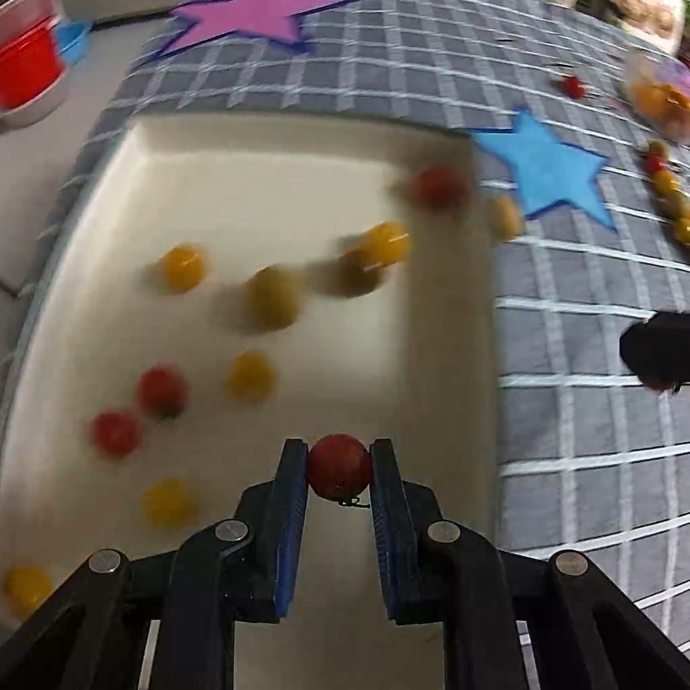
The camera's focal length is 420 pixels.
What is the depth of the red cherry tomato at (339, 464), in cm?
12.1
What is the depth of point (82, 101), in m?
1.076
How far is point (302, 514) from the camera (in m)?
0.093
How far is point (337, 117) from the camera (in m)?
0.211
